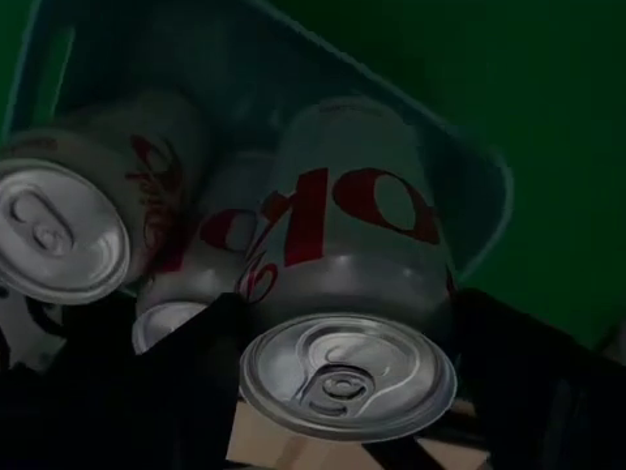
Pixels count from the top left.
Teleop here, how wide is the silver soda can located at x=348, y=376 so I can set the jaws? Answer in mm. Best guess: 52 mm.
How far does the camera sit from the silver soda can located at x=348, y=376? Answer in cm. Close to 9.8 cm.
